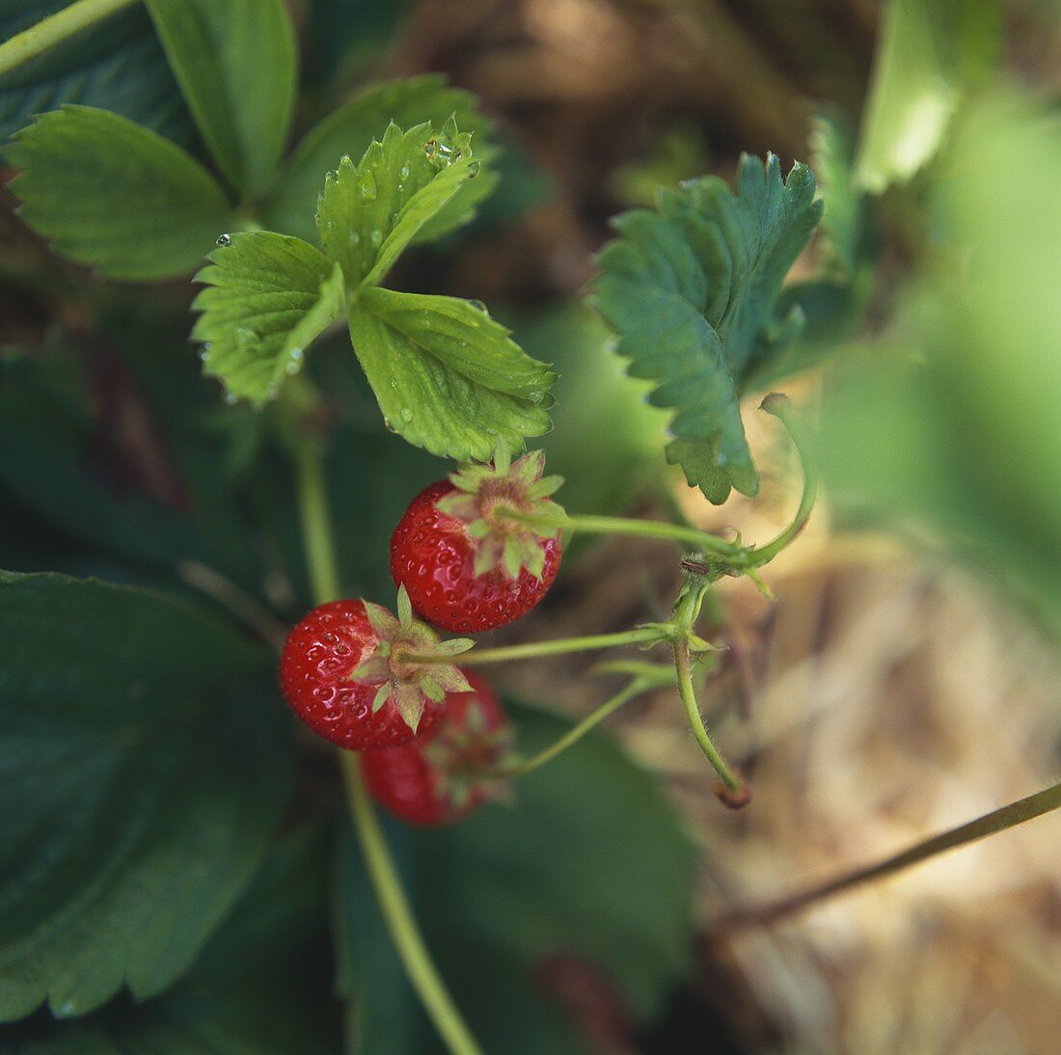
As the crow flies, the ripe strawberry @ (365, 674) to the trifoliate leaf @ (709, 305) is 0.07 m.
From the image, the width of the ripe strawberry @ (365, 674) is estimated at 0.02 m.
